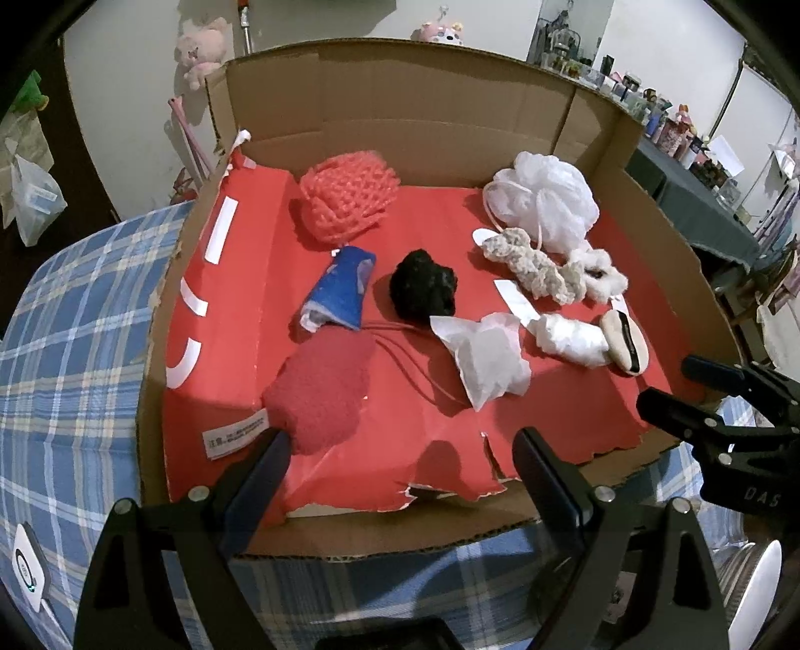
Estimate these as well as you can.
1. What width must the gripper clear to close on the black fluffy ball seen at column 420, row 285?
1.5 in
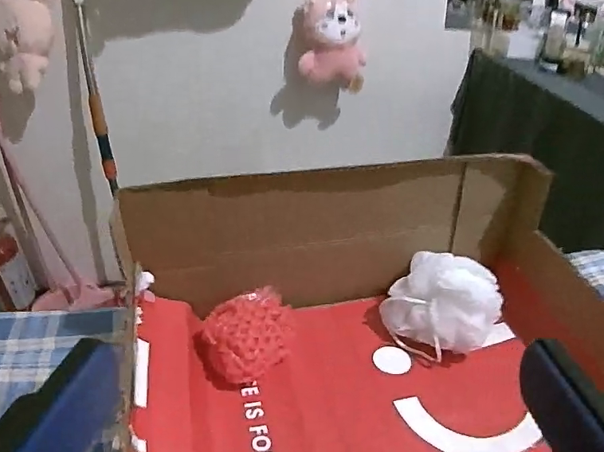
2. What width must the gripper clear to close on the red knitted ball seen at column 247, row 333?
3.1 in
